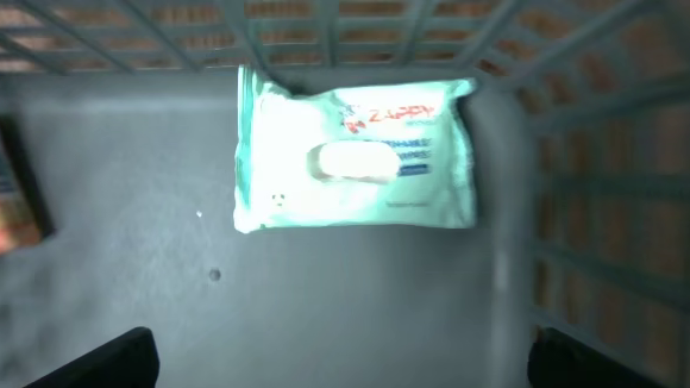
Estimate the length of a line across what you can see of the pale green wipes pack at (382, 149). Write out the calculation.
True span ≈ 12.2 cm
Edge pixels: (237, 149), (470, 149)
Span in pixels = 470 − 237 = 233 px
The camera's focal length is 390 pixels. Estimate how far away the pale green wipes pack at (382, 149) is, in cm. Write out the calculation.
Depth = focal length × true span ÷ span in pixels = 390 × 12.2 ÷ 233 = 20.4 cm
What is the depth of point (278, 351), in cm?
23.1
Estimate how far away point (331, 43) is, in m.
0.175
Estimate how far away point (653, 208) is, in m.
0.134
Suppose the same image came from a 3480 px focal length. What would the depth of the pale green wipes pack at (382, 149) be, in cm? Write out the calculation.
Depth = focal length × true span ÷ span in pixels = 3480 × 12.2 ÷ 233 = 182.2 cm
